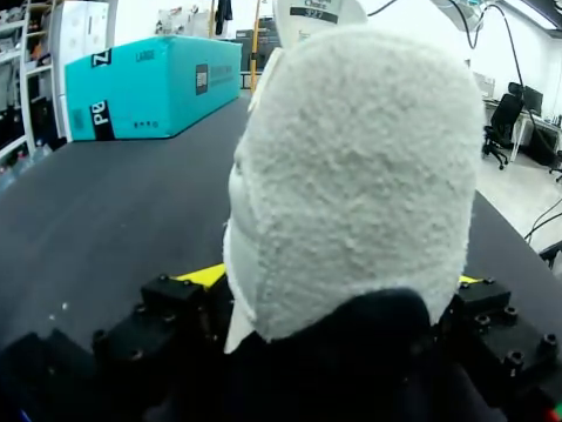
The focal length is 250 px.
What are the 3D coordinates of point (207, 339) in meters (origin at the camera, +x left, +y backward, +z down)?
(0.027, -0.075, 0.044)

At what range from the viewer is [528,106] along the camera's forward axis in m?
1.83

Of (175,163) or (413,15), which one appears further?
(413,15)

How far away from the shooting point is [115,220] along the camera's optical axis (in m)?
0.18

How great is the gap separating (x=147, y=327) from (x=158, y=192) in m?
0.18

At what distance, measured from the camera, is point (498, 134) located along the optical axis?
76.90 inches

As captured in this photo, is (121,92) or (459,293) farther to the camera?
(121,92)

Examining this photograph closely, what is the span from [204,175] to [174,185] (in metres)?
0.03

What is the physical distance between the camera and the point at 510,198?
1.50 m

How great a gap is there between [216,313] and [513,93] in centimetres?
319.4

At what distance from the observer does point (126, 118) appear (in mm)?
328

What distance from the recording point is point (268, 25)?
2.13 meters

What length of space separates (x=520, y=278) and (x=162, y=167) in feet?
1.16

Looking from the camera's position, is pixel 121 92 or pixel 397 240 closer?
pixel 397 240

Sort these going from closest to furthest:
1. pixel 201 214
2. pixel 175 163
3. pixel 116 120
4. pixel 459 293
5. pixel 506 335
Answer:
pixel 506 335 < pixel 459 293 < pixel 201 214 < pixel 175 163 < pixel 116 120

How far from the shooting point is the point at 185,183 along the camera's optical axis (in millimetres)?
228

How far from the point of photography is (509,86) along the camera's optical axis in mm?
1545

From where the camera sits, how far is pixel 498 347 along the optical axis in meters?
0.04

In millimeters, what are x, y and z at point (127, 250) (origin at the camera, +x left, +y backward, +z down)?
(110, -149, 31)

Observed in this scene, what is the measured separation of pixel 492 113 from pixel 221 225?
11.950 ft

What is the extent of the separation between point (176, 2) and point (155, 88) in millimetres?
3555

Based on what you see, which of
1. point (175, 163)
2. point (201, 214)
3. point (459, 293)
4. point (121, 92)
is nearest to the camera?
point (459, 293)

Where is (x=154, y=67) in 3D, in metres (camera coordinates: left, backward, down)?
(0.195, -0.281, -0.195)
